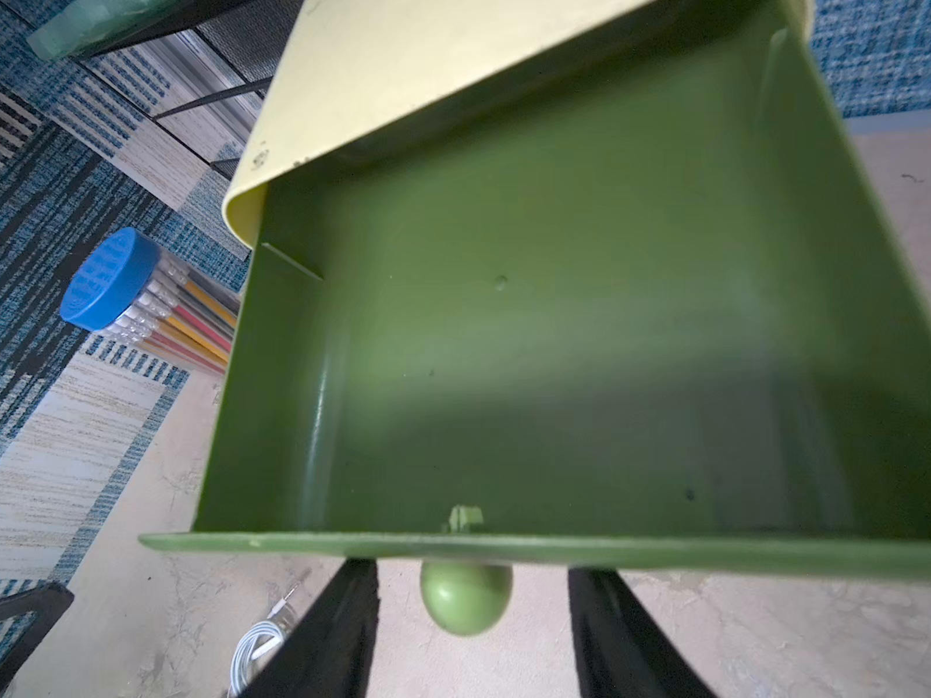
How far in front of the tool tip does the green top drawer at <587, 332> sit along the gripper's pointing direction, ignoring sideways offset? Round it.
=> The green top drawer at <587, 332> is 5 cm ahead.
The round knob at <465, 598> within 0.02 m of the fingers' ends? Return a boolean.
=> True
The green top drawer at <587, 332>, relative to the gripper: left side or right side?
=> That's right.
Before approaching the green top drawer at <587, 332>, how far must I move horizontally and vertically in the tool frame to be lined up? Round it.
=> The in-plane displacement from the gripper axis to the green top drawer at <587, 332> amounts to 4 cm right and 3 cm up.
